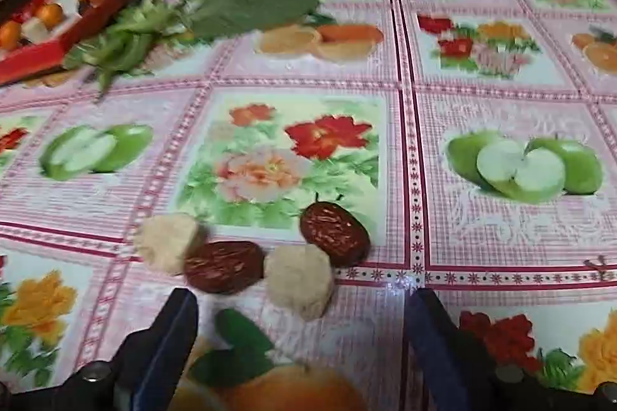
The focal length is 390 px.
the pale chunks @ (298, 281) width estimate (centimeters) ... 2.0
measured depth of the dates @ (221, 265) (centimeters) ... 11.8
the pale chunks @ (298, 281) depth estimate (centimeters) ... 11.0
